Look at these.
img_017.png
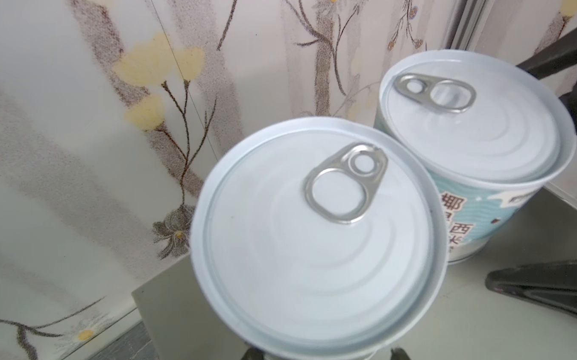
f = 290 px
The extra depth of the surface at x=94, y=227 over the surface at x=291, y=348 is 326 mm.
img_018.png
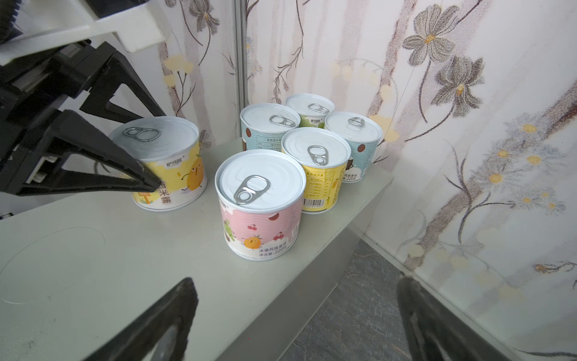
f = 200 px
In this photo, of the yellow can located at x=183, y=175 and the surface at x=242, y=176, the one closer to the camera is the surface at x=242, y=176.
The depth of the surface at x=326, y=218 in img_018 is 228 mm.
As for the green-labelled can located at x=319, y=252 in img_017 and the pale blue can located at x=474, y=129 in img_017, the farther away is the pale blue can.
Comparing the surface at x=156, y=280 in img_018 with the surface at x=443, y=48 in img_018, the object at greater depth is the surface at x=443, y=48 in img_018.
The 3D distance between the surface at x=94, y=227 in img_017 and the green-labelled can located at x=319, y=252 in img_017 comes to 400 mm.
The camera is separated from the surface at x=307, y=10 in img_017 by 395 mm.
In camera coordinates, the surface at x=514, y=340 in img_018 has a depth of 479 mm.
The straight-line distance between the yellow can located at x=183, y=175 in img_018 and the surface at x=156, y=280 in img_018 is 87 mm.
